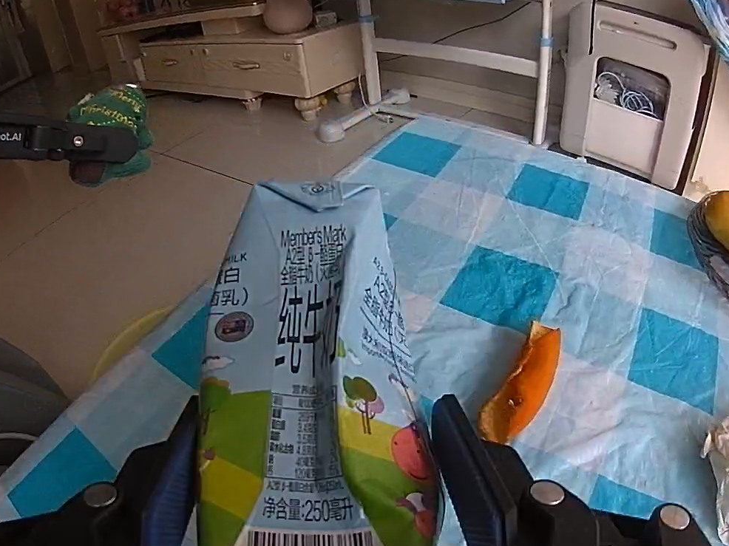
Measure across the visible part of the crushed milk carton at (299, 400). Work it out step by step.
Actual size ≈ 5.0 cm
Edge pixels: (200, 401), (414, 399)
Apparent size = √((414 − 200)² + (401 − 399)²) = 214 px
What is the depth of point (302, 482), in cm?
8.9
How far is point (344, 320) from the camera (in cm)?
10.9
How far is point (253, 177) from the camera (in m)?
1.252
